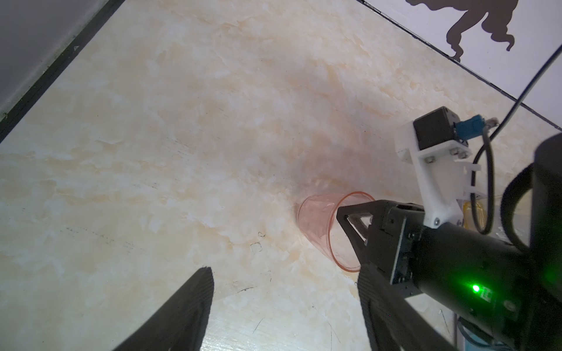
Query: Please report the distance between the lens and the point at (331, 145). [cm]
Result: Maybe 30.5 centimetres.
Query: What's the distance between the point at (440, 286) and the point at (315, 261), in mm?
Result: Estimated: 145 millimetres.
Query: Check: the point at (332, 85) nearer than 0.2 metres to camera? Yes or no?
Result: no
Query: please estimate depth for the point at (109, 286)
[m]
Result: 0.198 metres or so.
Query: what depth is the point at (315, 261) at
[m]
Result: It's roughly 0.257 metres from the lens.
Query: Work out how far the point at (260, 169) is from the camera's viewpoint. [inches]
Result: Somewhere near 10.5 inches.
